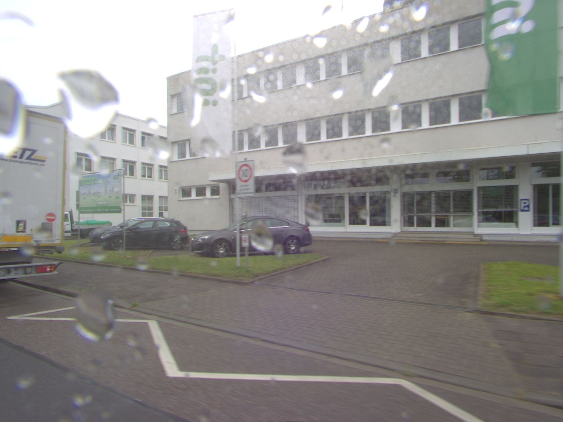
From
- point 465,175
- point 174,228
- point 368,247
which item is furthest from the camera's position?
point 465,175

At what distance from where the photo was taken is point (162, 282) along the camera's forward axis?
8.35 meters

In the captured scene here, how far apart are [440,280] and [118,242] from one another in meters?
13.9

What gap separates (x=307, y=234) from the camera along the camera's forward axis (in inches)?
537

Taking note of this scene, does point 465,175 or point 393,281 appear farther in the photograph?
point 465,175

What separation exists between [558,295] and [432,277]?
8.69 feet

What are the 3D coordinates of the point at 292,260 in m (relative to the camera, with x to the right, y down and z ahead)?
(0.36, 1.53, 11.18)

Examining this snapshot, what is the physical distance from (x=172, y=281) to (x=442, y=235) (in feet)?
46.2

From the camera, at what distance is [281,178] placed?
2196cm

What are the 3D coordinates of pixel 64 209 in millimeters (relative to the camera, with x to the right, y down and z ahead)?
(-4898, -29, 7943)

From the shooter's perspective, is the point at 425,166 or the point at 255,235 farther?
the point at 425,166

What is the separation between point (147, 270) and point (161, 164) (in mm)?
36816

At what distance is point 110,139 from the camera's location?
40159 millimetres

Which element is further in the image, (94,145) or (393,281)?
(94,145)

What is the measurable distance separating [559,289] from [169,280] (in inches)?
322

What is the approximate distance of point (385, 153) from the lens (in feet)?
63.4

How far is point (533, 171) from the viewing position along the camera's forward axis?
1623 cm

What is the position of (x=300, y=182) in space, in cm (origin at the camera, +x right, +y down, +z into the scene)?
(125, -175, 2226)

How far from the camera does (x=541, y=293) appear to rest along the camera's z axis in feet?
19.5

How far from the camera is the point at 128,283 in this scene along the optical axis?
822 centimetres

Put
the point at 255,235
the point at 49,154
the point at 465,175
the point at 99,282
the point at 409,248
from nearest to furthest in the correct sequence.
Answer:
the point at 49,154, the point at 99,282, the point at 255,235, the point at 409,248, the point at 465,175

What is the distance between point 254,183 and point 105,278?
4.44 meters

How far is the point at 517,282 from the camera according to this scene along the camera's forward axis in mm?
6972
